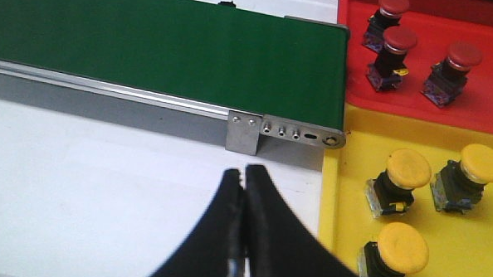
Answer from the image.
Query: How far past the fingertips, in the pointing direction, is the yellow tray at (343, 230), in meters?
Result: 0.221
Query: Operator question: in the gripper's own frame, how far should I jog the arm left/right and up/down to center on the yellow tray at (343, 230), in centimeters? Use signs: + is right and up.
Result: (+9.3, -19.4)
